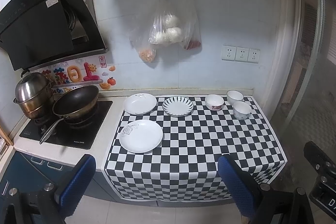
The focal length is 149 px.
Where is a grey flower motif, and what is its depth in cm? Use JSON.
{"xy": [128, 131], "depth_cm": 76.9}
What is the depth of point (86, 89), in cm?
91.9
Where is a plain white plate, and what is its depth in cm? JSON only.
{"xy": [140, 103], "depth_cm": 96.1}
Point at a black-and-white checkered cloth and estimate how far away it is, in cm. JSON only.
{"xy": [204, 141], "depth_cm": 68.2}
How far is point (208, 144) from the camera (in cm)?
66.1
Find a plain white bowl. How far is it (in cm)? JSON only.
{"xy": [234, 97], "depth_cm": 83.8}
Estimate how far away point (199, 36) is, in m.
0.720
